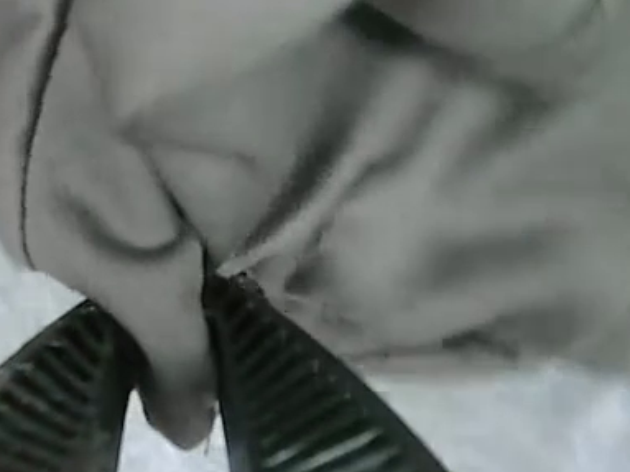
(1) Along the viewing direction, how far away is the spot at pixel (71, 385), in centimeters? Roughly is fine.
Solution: Somewhere near 10 cm.
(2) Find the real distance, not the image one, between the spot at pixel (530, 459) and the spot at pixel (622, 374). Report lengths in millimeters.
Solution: About 42 mm apart.
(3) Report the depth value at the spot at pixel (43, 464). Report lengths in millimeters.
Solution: Close to 88 mm.
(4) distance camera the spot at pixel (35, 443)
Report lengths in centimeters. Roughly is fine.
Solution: 9 cm or so.
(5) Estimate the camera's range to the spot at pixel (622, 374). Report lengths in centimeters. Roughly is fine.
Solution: Approximately 21 cm.
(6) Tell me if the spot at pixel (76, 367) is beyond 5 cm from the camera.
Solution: Yes.
